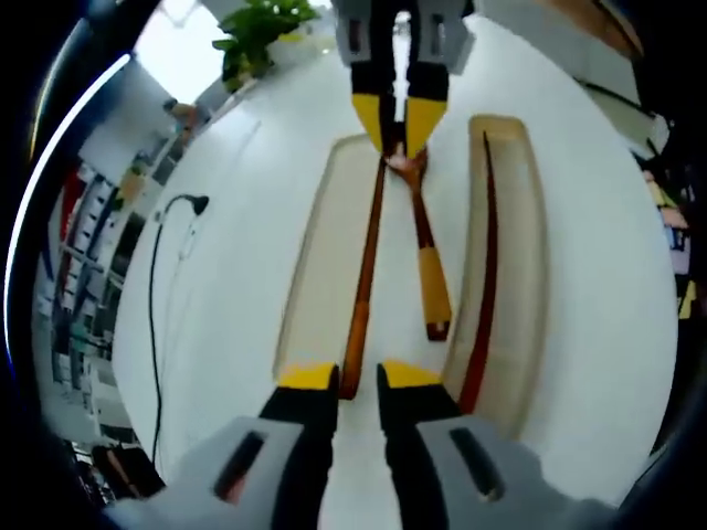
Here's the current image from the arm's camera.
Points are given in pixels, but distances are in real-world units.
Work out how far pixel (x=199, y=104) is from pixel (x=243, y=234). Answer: around 3.403 m
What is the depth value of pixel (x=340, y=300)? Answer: around 0.153 m
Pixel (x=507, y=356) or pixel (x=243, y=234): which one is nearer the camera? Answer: pixel (x=507, y=356)
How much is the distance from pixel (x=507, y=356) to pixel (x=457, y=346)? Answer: around 0.031 m
